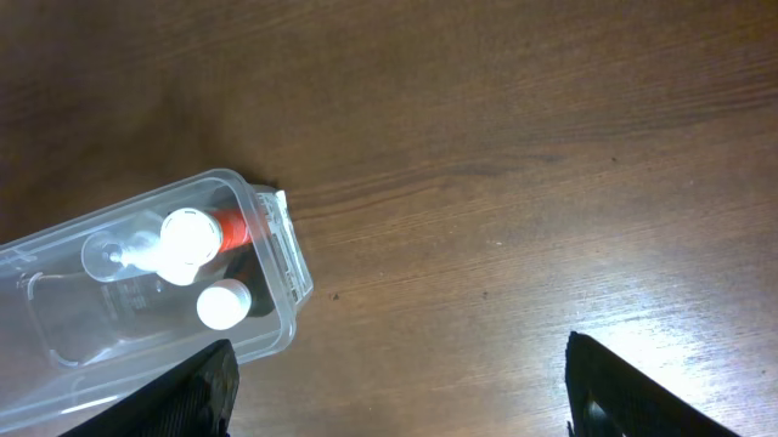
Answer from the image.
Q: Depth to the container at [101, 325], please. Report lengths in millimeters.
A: Approx. 392 mm
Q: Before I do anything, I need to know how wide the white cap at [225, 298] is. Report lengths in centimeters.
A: Approx. 3.5 cm
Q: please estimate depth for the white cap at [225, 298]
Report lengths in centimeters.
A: Approx. 25.3 cm
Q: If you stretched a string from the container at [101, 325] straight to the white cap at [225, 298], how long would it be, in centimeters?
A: Approx. 23.6 cm
